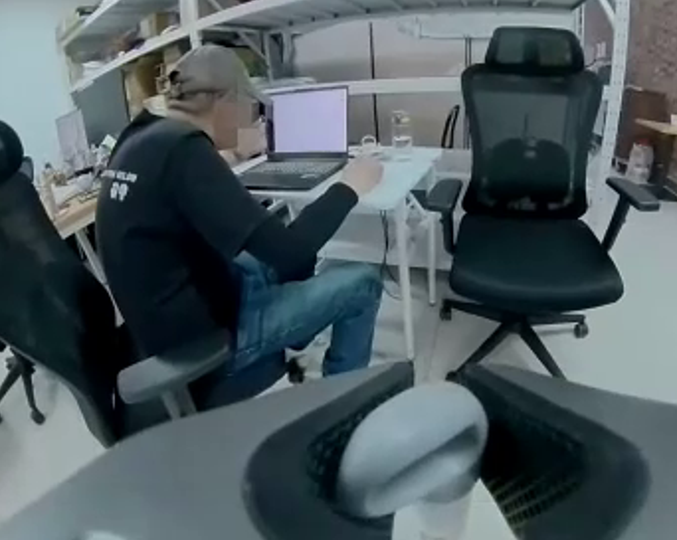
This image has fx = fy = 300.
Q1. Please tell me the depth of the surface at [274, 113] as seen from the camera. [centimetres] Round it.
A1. 107 cm.

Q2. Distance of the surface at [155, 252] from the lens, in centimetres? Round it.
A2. 57 cm.

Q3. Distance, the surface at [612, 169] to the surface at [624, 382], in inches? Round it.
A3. 133 in.

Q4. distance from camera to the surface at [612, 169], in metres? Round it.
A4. 2.57 m.

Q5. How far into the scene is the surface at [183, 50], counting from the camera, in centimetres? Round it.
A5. 148 cm.

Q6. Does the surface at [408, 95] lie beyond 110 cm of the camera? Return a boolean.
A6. True

